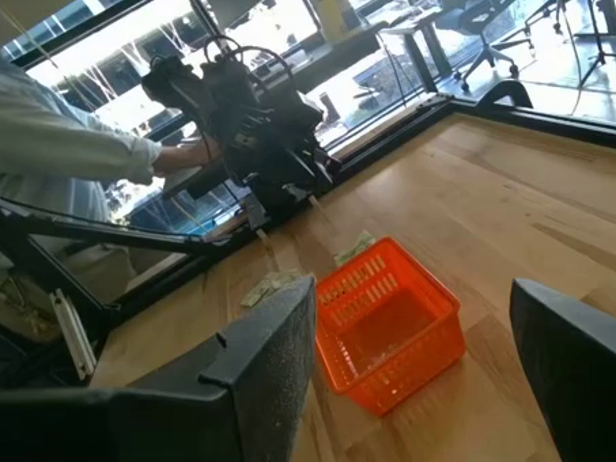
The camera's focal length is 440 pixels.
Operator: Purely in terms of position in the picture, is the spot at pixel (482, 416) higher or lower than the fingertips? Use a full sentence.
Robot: In the picture, the spot at pixel (482, 416) appears lower than the fingertips.
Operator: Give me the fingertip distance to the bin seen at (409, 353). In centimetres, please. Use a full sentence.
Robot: The Euclidean distance from the gripper fingertips to the bin seen at (409, 353) is 23.1 centimetres.
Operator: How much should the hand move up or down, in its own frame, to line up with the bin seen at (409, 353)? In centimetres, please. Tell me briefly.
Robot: Shift 15.1 centimetres down.
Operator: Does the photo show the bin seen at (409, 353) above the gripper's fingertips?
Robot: No.
